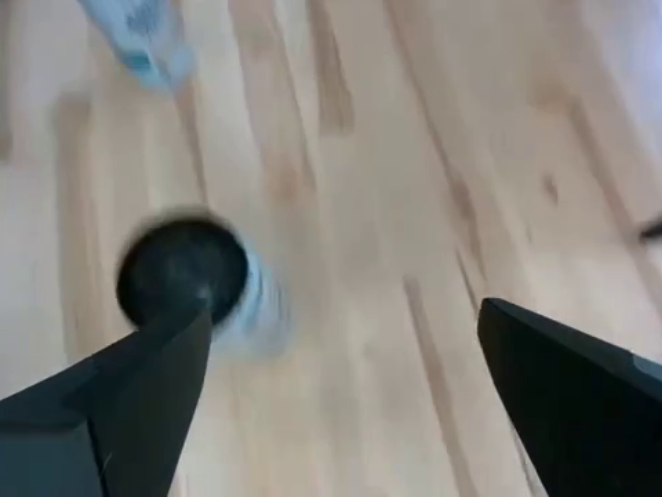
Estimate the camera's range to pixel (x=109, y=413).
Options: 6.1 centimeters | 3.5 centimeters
6.1 centimeters
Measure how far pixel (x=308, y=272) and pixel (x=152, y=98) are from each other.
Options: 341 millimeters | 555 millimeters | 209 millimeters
209 millimeters
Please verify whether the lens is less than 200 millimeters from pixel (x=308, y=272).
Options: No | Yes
No
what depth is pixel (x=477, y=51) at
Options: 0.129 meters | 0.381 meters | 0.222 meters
0.381 meters
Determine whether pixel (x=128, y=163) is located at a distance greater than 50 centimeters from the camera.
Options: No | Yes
No
